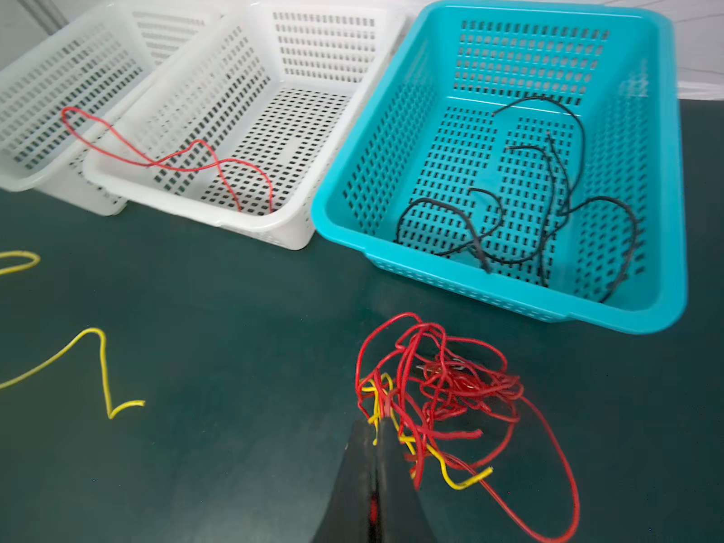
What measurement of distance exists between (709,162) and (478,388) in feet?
1.24

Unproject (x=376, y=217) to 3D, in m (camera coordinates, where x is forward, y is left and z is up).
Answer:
(0.338, -0.017, 0.057)

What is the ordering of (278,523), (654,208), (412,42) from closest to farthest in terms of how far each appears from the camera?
(654,208) → (278,523) → (412,42)

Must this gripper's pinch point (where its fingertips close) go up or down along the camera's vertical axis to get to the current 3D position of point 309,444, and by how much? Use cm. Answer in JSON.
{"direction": "down", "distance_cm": 9.5}

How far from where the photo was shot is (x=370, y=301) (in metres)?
0.33

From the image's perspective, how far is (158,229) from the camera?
1.374ft

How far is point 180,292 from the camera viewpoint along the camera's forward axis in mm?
368

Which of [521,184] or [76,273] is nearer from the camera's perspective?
[521,184]

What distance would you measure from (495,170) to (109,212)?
0.52 meters

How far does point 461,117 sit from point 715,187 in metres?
0.29

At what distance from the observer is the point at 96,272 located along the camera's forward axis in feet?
1.31

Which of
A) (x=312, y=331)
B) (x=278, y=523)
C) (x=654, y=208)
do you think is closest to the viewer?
(x=654, y=208)

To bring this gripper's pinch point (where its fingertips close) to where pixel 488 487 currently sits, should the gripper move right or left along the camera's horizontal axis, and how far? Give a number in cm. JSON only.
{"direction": "right", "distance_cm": 9.7}

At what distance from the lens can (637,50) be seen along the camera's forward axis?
1.032ft

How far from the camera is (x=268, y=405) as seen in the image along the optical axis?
0.29m

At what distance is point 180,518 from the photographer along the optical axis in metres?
0.27

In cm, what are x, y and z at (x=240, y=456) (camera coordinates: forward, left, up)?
(27.9, 10.7, -15.4)

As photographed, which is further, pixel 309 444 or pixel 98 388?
pixel 98 388

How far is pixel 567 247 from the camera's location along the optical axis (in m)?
0.31

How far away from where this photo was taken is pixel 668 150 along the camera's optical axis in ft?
0.75

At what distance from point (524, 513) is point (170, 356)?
0.35 m

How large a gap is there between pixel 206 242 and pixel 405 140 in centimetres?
27.9

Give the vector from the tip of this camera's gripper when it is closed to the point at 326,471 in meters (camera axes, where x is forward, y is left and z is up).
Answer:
(0.168, 0.031, -0.110)

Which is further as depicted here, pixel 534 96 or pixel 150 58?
pixel 150 58

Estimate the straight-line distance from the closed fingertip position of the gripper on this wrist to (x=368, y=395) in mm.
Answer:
193

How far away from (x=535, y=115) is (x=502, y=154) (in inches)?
3.33

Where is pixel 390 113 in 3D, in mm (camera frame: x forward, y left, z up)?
(327, -32, 162)
